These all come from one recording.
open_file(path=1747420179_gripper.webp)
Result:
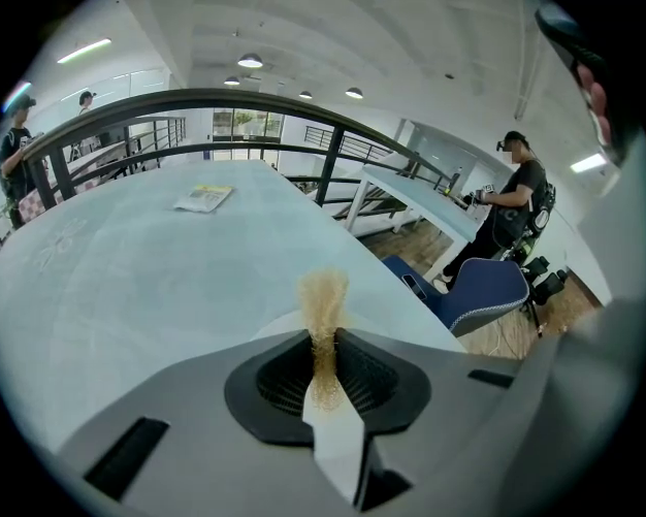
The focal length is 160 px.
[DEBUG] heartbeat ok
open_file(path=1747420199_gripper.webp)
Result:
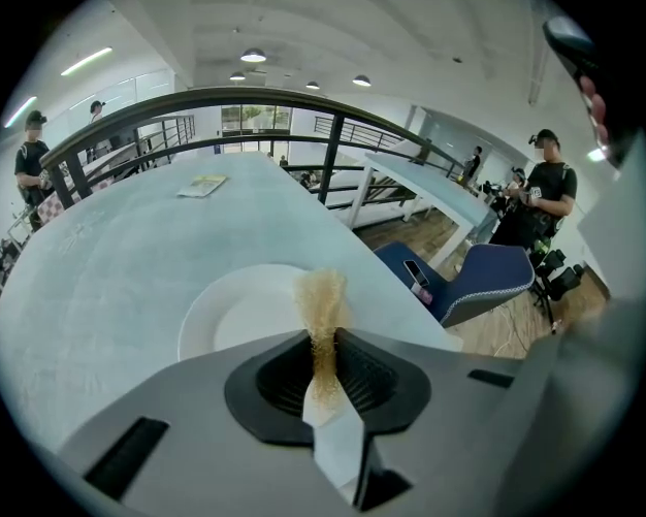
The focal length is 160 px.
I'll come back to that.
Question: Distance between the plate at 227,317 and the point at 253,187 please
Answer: 26.9 centimeters

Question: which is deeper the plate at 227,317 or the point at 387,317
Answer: the point at 387,317

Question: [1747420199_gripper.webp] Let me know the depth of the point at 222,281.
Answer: 13.5 centimeters

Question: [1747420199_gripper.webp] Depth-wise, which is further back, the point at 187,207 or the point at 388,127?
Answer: the point at 388,127

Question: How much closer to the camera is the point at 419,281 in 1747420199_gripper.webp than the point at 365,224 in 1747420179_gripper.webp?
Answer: 101.5 centimeters

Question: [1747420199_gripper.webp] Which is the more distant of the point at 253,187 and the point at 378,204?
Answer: the point at 378,204

